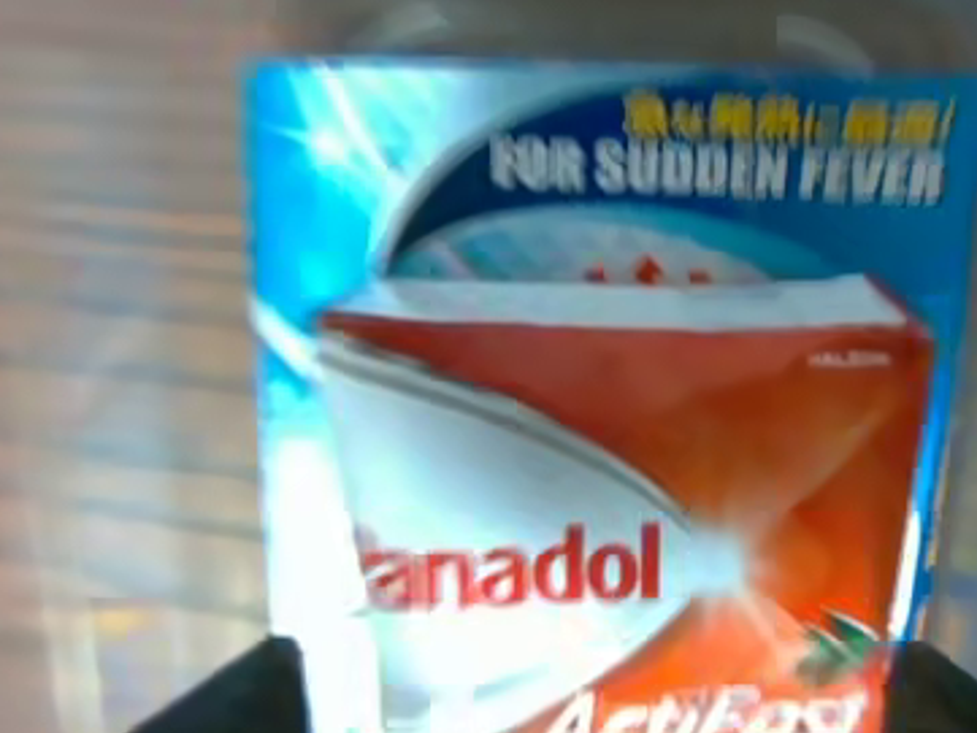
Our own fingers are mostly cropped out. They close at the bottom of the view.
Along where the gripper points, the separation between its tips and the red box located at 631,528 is 0.018 m.
